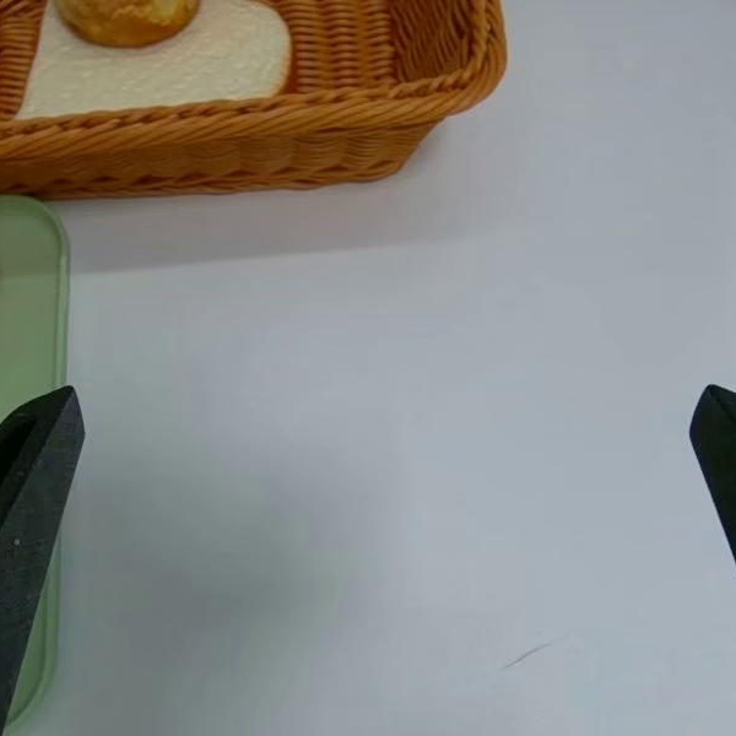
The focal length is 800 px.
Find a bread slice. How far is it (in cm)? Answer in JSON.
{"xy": [225, 59], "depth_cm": 39.4}
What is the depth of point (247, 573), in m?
0.351
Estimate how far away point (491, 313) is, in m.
0.392
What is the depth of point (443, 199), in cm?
41.7
